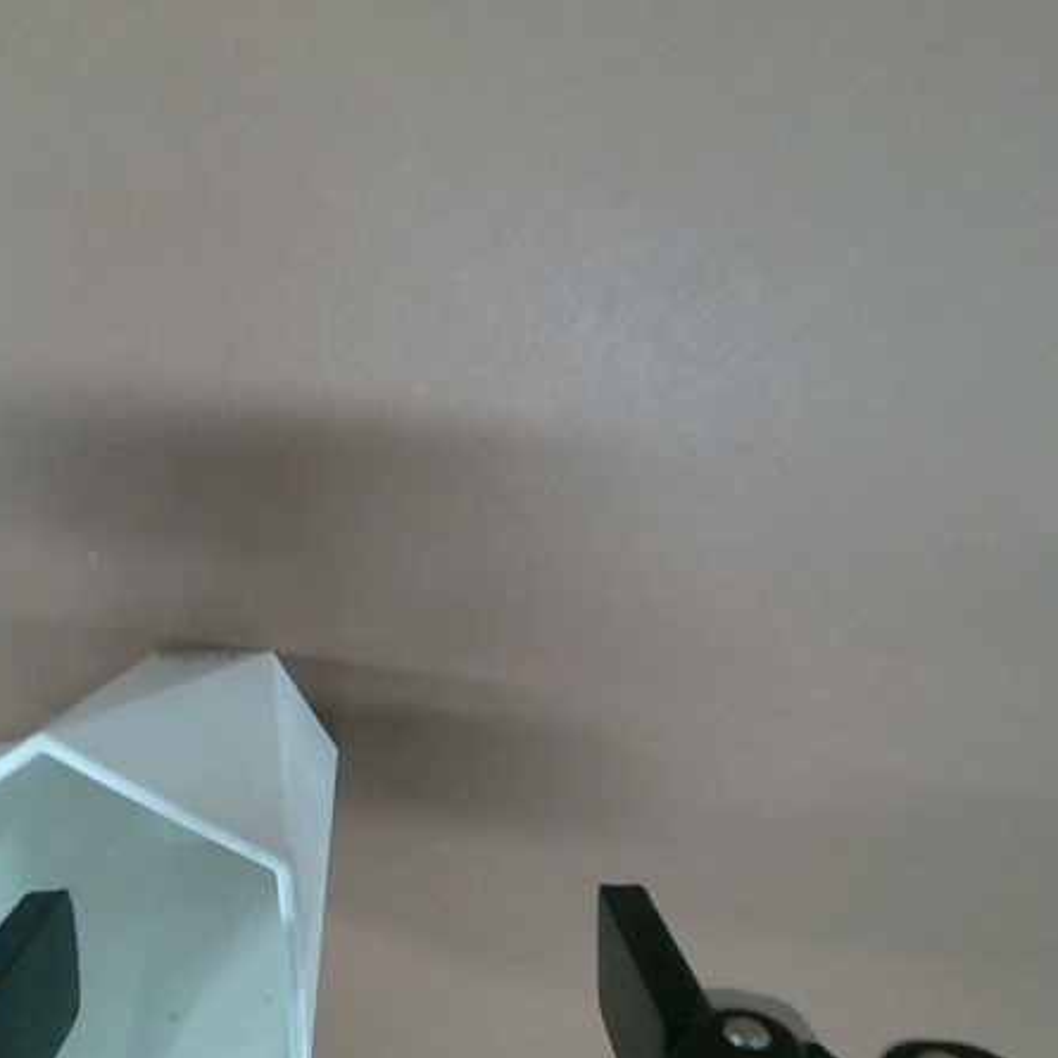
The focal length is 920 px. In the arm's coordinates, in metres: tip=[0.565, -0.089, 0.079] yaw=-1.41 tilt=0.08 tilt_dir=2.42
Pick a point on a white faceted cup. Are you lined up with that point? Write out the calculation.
White faceted cup: pixel (172, 802)
Spot straight below the gripper: (373, 750)
Error right in the image ≈ -0.023 m
Error up in the image ≈ 0.027 m, ignoring height (the point only appears below the landing spot because of the viewpoint)
Image right, in the arm's axes = (cos(yaw), sin(yaw)) = (cos(-1.41), sin(-1.41)) = (0.160, -0.987)
Image up, in the arm's axes = (-sin(yaw), cos(yaw)) = (0.987, 0.160)
Move = error right × image right + error up × image up = -0.023 × (0.160, -0.987) + 0.027 × (0.987, 0.160) = (0.023, 0.027) m
Goal = tip + move = (0.565, -0.089) + (0.023, 0.027) = (0.588, -0.062) m
Length of the move = √(0.023² + 0.027²) = 0.035 m
Lined up (within 0.02 m)? 0.035 ≥ 0.02, so no
